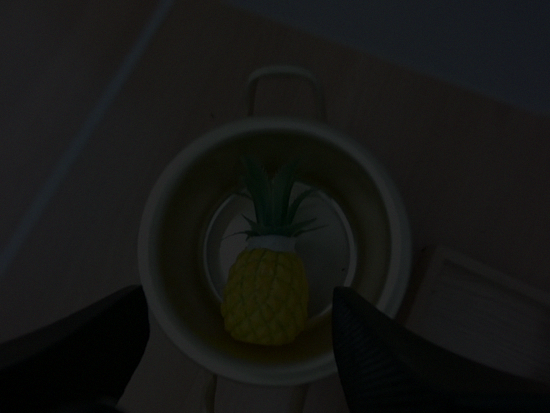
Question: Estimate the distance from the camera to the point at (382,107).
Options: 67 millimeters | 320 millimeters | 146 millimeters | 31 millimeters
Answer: 320 millimeters

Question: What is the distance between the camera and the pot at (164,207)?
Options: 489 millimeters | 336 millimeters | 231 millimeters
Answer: 231 millimeters

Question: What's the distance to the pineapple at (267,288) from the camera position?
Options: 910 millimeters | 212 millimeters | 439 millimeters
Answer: 212 millimeters

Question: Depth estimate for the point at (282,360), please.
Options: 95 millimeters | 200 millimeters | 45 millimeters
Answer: 200 millimeters

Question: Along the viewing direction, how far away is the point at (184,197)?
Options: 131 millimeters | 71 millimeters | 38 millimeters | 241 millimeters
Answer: 241 millimeters

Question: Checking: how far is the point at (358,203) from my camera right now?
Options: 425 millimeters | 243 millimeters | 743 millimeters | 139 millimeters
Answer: 243 millimeters

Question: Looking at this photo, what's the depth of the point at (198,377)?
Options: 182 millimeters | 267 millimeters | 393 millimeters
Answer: 267 millimeters

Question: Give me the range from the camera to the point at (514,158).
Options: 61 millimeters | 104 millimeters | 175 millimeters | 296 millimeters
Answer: 296 millimeters

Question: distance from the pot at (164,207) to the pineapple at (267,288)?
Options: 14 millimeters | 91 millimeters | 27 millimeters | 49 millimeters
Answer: 91 millimeters

